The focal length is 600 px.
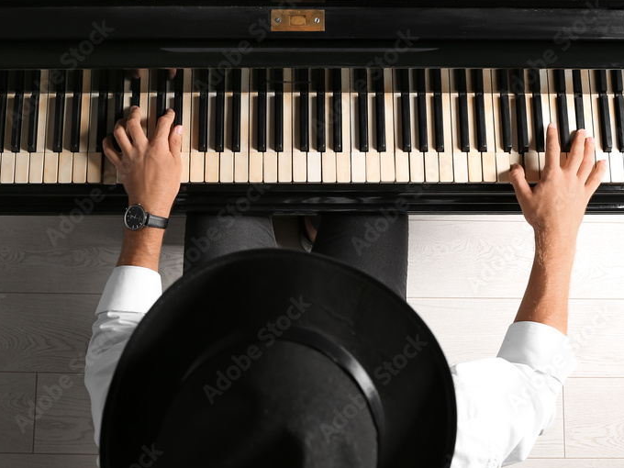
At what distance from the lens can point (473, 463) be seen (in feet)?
3.29

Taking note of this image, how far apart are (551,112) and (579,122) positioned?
0.20 feet

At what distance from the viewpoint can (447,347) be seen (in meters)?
1.80

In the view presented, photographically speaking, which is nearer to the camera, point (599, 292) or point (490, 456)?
point (490, 456)

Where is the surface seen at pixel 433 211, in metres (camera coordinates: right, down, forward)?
(0.28, -0.05, 1.39)

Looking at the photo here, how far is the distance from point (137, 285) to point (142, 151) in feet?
0.91

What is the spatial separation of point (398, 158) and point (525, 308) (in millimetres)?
403

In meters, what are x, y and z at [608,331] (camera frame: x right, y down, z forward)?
(0.89, 0.29, 1.81)

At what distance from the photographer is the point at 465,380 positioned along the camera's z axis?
1050 millimetres

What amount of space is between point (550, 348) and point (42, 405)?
55.3 inches

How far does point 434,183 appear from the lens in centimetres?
129

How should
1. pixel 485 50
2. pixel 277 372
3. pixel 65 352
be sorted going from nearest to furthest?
pixel 277 372, pixel 485 50, pixel 65 352

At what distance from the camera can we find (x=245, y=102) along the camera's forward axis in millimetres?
1270

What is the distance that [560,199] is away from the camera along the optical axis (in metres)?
1.26

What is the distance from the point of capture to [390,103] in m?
1.28

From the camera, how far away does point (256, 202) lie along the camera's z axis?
1.32 metres

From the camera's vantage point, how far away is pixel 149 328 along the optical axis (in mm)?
756

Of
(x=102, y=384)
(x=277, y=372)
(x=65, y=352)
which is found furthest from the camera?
(x=65, y=352)

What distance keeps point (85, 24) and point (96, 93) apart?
0.18 metres

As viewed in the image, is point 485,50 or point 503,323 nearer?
point 485,50

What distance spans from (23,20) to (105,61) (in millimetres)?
167

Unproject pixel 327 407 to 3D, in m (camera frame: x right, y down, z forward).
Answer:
(0.02, 0.20, 0.68)

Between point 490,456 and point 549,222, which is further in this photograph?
point 549,222
